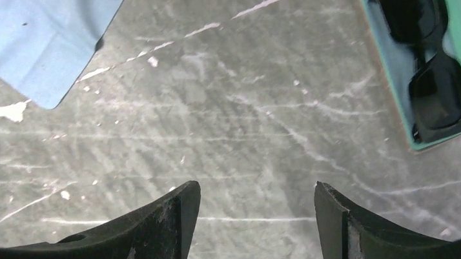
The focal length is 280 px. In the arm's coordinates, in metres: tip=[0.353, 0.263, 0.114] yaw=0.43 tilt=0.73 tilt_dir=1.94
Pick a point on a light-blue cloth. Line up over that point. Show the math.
Light-blue cloth: at (44, 31)
Spot straight below the gripper: (256, 158)
Gap right in the picture ≈ -0.170 m
Gap up in the picture ≈ 0.107 m
Picture right, in the arm's axes = (cos(yaw), sin(yaw)) = (cos(0.43), sin(0.43)) = (0.909, 0.417)
Picture up, in the arm's axes = (-sin(yaw), cos(yaw)) = (-0.417, 0.909)
Move = gap right × picture right + gap up × picture up = -0.170 × (0.909, 0.417) + 0.107 × (-0.417, 0.909) = (-0.199, 0.026) m
Target = tip + move = (0.353, 0.263) + (-0.199, 0.026) = (0.154, 0.289) m
Length of the move = √((-0.199)² + 0.026²) = 0.201 m
Lined up already (within 0.02 m)? 0.201 ≥ 0.02, so no
